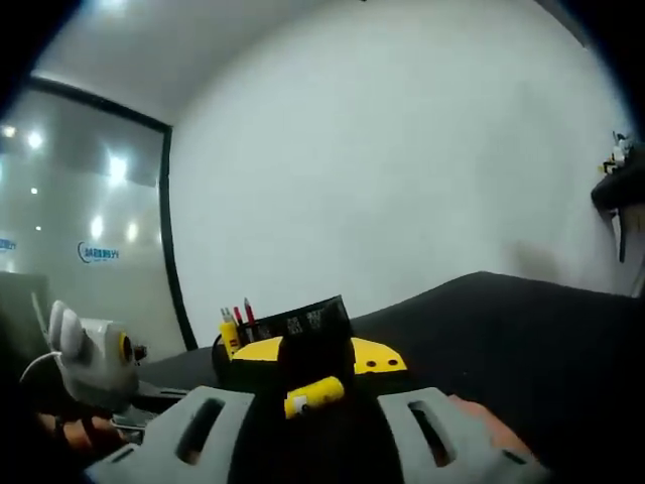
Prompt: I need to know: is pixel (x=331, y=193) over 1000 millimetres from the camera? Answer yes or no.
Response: no

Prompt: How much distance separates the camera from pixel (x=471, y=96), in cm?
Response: I'd estimate 46.1 centimetres.

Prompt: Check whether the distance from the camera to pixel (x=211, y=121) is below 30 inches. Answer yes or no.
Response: no

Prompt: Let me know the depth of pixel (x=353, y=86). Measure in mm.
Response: 637 millimetres from the camera.

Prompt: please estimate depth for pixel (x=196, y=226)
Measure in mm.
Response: Estimated at 897 millimetres.

